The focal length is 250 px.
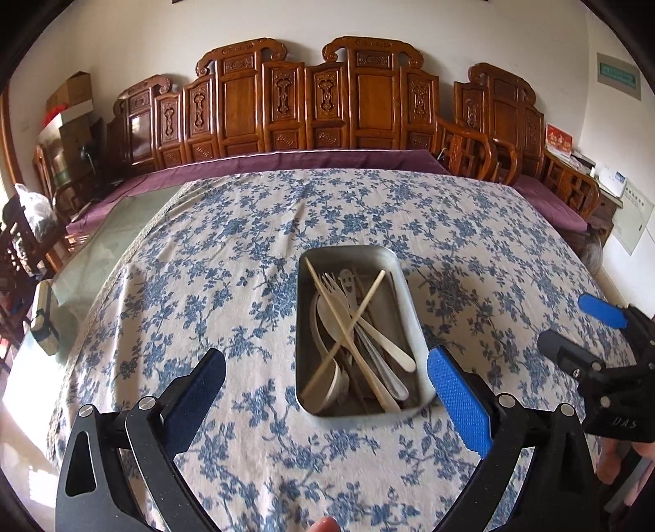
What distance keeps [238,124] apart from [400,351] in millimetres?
1352

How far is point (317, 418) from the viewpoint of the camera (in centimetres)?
17.4

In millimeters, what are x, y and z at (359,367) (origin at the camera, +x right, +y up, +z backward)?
(34, -93, -249)

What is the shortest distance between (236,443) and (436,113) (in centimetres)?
148.8

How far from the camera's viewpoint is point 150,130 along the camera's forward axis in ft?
3.498

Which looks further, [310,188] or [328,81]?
[328,81]

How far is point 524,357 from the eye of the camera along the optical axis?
0.811 feet

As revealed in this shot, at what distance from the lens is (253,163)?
1027 mm

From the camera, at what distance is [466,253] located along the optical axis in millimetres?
395

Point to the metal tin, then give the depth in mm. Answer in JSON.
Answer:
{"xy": [304, 312], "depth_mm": 270}

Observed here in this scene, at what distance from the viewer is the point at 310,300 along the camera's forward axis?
0.285 metres

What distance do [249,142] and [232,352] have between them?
123.4 cm

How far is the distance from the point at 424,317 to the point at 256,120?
4.185 ft

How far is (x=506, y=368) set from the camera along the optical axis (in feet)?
0.790

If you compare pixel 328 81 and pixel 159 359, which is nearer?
pixel 159 359

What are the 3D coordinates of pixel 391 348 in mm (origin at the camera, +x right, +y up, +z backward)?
(68, -74, -252)

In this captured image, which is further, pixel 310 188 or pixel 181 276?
pixel 310 188

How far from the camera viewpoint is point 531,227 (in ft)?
1.551
